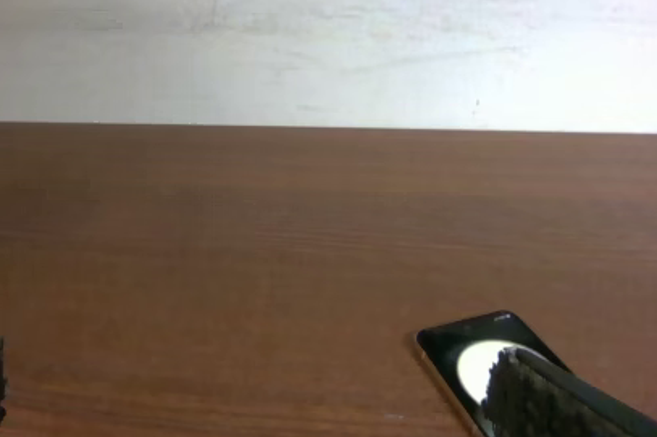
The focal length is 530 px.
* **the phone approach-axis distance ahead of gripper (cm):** 17.5
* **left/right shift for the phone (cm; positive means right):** +12.6
